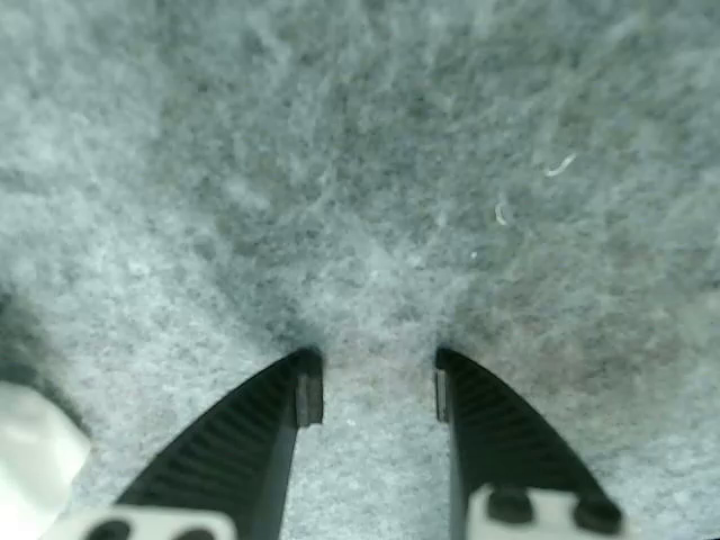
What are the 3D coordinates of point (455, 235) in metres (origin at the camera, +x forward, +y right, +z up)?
(0.118, 0.022, 0.008)

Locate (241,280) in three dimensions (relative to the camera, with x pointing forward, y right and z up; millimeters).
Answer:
(125, -29, -2)

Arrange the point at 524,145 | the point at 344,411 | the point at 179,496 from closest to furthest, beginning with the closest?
the point at 179,496 → the point at 524,145 → the point at 344,411

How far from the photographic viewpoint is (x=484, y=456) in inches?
3.55

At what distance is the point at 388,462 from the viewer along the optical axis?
6.58 inches

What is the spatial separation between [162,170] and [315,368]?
6.0 cm

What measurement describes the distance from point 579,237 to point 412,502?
11.4 centimetres

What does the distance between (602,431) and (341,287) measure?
97 mm

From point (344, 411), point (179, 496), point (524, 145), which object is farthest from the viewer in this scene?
point (344, 411)

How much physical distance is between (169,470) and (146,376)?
6.2 centimetres

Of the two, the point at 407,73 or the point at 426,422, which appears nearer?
the point at 407,73

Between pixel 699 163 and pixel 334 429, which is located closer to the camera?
pixel 699 163

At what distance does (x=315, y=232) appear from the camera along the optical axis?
4.60 inches

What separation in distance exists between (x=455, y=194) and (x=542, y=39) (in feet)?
0.11

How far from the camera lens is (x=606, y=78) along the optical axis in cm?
9.8

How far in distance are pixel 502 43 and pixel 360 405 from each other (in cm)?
10.3

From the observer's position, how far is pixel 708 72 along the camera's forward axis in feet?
0.32

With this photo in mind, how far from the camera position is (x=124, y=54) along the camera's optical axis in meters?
0.10

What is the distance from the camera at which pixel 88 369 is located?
0.14 m

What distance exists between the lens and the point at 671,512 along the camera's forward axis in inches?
7.36

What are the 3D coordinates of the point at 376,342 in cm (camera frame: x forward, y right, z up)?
(13.6, 0.5, -1.9)

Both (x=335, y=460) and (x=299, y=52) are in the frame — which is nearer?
(x=299, y=52)

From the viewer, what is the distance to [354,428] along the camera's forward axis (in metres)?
0.16
